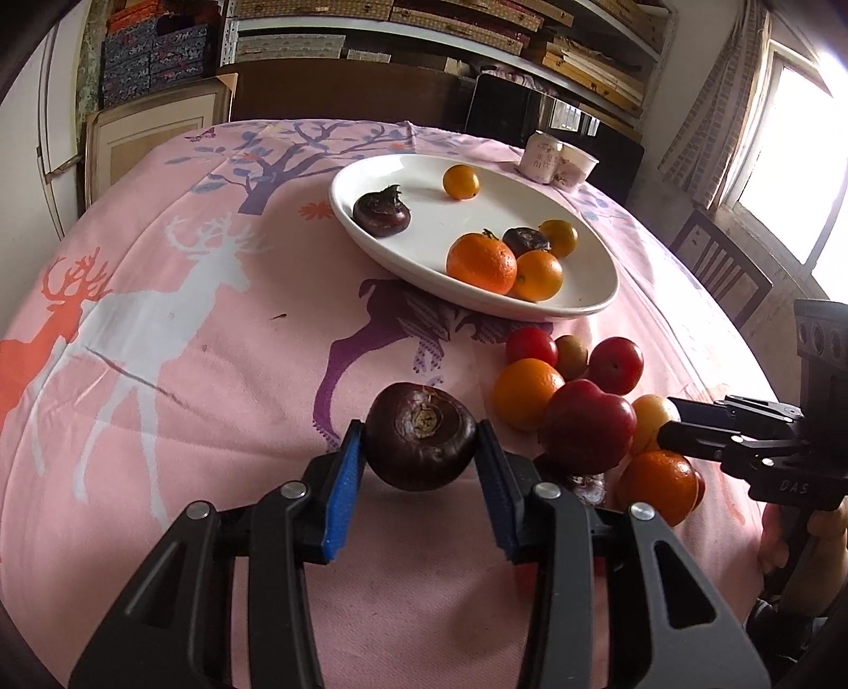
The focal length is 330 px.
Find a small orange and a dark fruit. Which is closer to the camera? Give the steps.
Small orange: at (525, 386), depth: about 14.6 cm
Dark fruit: at (419, 431), depth: about 11.1 cm
Comparison: 11.1 < 14.6
Closer to the camera: dark fruit
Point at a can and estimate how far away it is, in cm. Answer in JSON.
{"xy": [540, 159], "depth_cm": 46.6}
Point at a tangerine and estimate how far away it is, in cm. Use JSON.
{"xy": [661, 479], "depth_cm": 11.2}
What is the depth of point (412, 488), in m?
0.109
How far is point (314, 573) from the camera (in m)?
0.096
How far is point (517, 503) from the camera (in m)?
0.076
